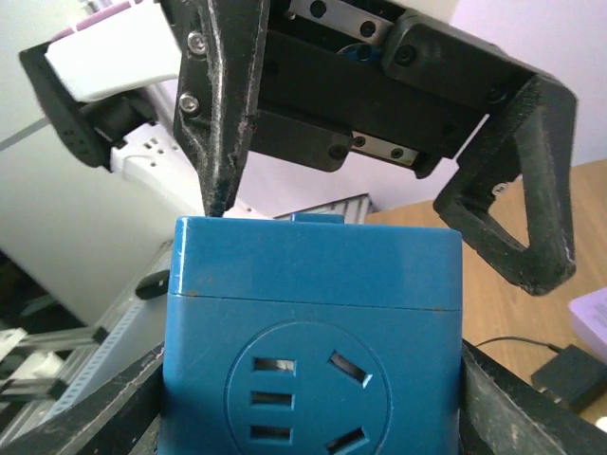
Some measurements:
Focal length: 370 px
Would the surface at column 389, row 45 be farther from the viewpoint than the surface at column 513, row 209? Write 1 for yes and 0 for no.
0
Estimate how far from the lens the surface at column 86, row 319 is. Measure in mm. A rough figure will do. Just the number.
1338
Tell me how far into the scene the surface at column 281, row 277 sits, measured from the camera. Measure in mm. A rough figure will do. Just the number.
74
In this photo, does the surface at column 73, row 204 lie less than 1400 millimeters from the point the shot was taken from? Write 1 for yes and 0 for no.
1
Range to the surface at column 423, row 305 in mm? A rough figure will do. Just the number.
73
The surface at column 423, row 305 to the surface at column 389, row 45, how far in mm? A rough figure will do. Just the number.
98
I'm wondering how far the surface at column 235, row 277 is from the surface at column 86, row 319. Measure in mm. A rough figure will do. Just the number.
1520
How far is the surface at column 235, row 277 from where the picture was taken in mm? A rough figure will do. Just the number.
74
